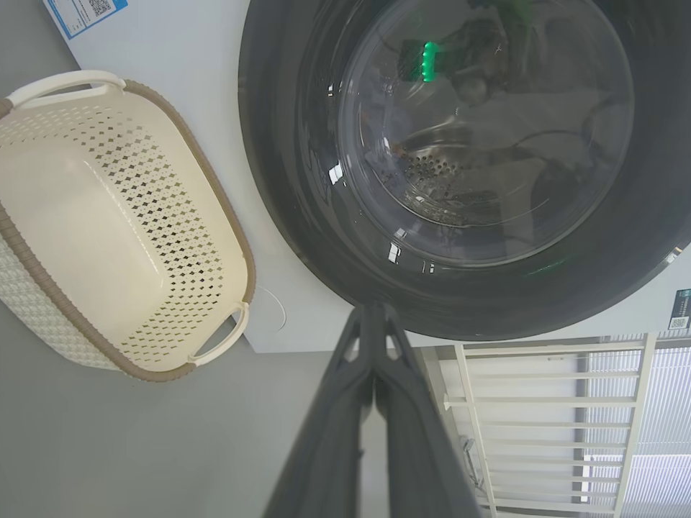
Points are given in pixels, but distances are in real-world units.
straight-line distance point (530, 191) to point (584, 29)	0.152 metres
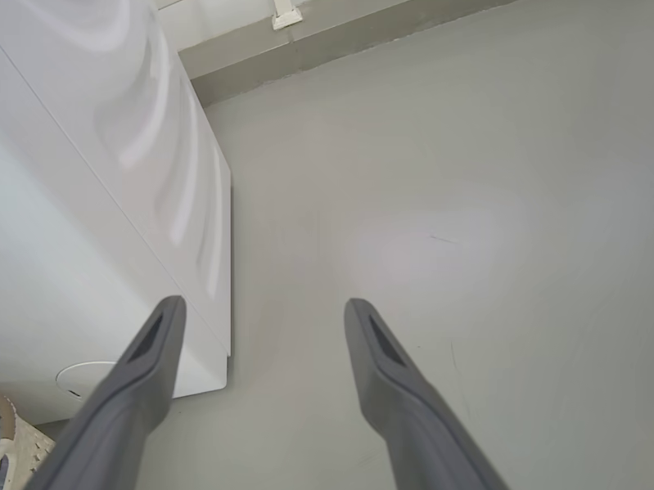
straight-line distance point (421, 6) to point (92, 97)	0.719 metres
